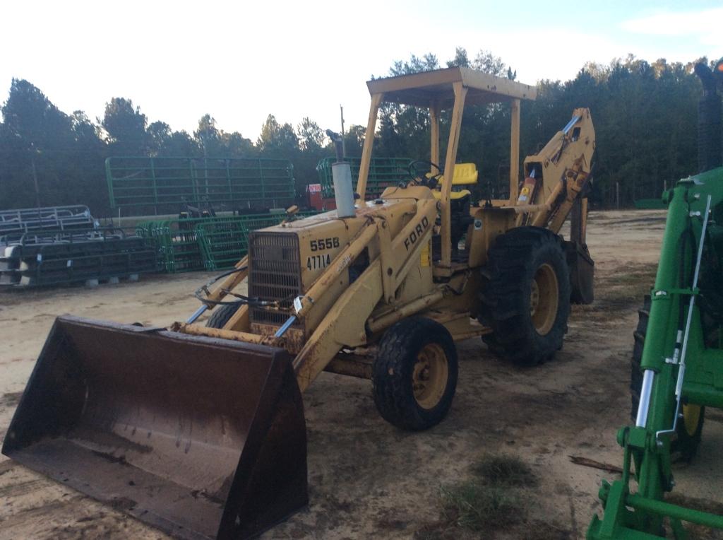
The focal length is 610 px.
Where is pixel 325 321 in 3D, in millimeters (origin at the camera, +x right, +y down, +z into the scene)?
(-238, 346, 4086)

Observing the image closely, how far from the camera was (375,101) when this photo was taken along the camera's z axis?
5625 millimetres

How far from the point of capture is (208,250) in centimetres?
1470

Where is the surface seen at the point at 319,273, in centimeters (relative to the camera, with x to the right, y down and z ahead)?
(-30, 3, 439)

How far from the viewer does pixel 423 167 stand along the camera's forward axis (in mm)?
6285

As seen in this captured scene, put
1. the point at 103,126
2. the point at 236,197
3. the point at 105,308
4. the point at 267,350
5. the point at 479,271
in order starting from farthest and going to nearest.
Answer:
1. the point at 103,126
2. the point at 236,197
3. the point at 105,308
4. the point at 479,271
5. the point at 267,350

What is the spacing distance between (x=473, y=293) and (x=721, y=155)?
112 inches

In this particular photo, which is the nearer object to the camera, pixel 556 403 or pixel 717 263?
pixel 717 263

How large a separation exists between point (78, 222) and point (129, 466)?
43.4 ft

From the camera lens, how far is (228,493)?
2977 mm

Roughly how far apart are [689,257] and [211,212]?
14.4m

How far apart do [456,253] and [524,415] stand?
1794 mm

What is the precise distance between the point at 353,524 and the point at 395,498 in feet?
1.14

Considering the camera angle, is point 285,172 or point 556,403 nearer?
point 556,403

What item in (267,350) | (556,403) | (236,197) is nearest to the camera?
(267,350)

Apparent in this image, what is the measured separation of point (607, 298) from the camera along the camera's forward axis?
353 inches

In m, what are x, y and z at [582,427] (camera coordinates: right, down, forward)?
(1.59, 1.13, 4.42)

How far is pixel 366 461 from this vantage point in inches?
157

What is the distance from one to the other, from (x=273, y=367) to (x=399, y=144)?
15006mm

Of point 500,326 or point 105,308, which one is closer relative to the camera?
point 500,326

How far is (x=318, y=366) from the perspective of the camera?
3.98 m

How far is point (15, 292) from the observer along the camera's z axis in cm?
1227

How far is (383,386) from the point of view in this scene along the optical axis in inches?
160
